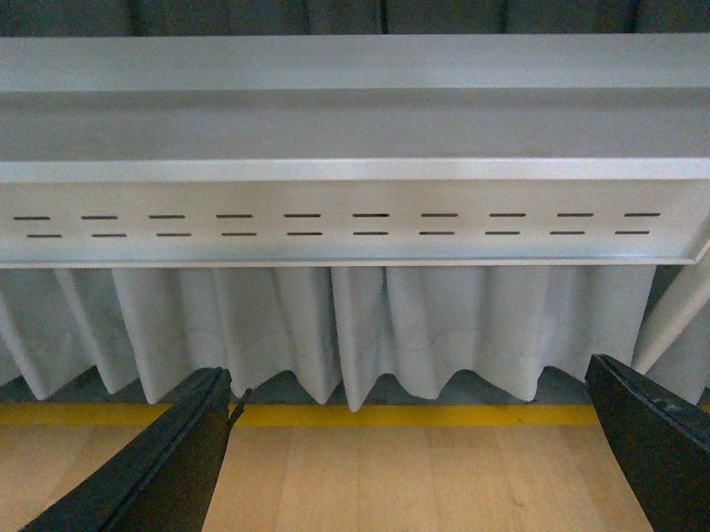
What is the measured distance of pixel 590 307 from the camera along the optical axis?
713 mm

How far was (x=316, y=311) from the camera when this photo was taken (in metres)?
0.711

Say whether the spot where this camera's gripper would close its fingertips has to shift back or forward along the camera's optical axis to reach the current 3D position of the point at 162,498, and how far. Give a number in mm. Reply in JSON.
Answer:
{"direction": "back", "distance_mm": 29}

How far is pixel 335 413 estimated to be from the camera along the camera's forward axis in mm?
833

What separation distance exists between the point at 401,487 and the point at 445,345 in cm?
24.7

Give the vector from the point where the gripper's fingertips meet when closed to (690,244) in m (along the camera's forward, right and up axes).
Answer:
(0.437, 0.404, 0.056)

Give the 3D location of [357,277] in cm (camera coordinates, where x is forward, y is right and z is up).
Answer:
(66.7, 0.3, -1.0)

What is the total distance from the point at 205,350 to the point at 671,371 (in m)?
0.808

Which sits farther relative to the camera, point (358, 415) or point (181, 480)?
point (358, 415)

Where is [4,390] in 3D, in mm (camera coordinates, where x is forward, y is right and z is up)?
(873, -700, -239)

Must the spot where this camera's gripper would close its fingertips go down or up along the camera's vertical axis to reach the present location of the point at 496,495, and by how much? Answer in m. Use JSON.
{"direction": "down", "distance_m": 0.331}

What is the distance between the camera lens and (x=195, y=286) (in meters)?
0.752

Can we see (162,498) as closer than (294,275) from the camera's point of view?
Yes

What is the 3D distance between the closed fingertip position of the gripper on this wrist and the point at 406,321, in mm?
639

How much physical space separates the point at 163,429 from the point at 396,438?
0.769m

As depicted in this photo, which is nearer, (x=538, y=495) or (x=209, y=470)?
(x=209, y=470)

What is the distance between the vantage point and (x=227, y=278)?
785mm

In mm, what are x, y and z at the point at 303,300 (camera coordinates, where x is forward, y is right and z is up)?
(708, -84, -47)

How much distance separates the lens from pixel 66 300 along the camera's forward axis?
768mm

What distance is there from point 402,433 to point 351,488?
0.452ft

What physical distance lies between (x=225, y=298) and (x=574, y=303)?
1.884 ft

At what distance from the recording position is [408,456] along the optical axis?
0.756 m

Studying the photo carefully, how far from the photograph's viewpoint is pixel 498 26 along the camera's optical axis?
0.555 meters

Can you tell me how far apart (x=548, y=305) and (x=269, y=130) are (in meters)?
0.547

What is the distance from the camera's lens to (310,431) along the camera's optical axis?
0.801 meters
